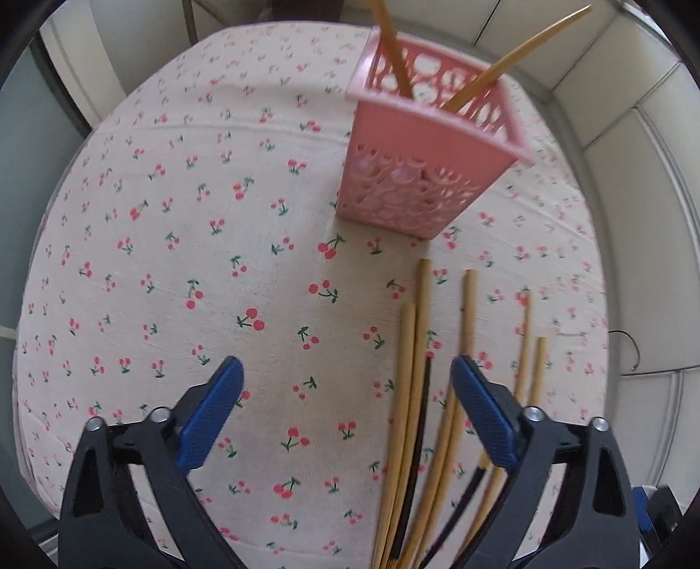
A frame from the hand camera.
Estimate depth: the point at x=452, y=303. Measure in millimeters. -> 169 mm
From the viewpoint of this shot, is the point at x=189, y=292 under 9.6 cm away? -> no
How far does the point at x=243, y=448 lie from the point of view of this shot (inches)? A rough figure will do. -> 5 in
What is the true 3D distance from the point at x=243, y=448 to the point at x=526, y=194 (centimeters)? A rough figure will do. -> 30 cm
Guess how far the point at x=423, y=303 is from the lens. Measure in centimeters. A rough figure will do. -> 16 cm
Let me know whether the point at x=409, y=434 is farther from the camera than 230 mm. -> no
